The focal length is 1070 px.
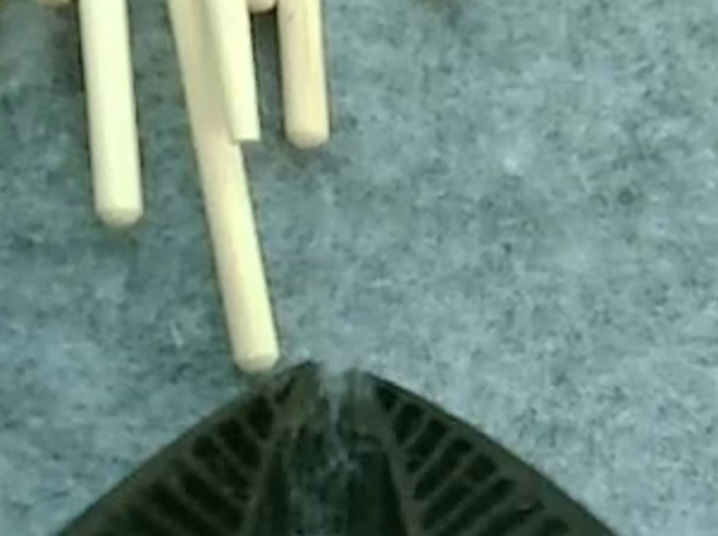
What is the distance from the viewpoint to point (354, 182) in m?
0.17

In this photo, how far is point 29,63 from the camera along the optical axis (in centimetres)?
16.5

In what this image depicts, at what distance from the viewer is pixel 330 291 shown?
0.568ft

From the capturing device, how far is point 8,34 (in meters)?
0.16

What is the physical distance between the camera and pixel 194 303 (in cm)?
16.7

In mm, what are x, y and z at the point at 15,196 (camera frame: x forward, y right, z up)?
(164, -51, 11)

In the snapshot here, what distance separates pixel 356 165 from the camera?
176 mm

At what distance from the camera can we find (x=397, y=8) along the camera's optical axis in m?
0.18

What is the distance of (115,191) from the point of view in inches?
6.32

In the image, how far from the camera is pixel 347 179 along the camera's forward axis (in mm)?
175

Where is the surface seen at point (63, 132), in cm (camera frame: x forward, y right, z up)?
(16.6, -4.5, 2.1)

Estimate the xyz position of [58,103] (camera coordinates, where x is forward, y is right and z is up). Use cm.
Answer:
(16.6, -4.6, 2.5)
